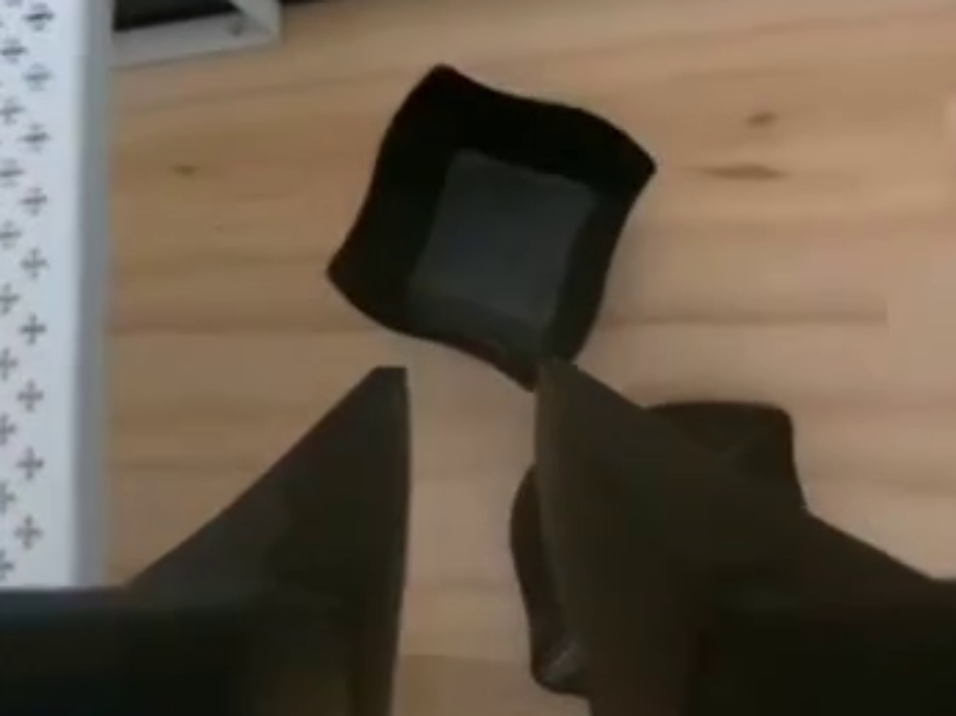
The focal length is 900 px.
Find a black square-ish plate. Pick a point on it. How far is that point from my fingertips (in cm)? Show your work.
Where the fingertips would meet: at (479, 403), depth ~ 10.9 cm
Black square-ish plate: at (471, 261), depth ~ 32.7 cm
Ahead = object depth - fingertip depth = 32.7 - 10.9 = 21.8 cm
Right of the fingertips ~ 1.8 cm
Down from the fingertips ~ -1.4 cm
Total distance = sqrt(ahead**2 + right**2 + down**2) = sqrt(21.8**2 + 1.8**2 + (-1.4)**2) = 21.9 cm
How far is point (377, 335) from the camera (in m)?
0.33
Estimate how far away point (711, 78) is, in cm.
31.1
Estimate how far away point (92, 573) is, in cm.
20.9
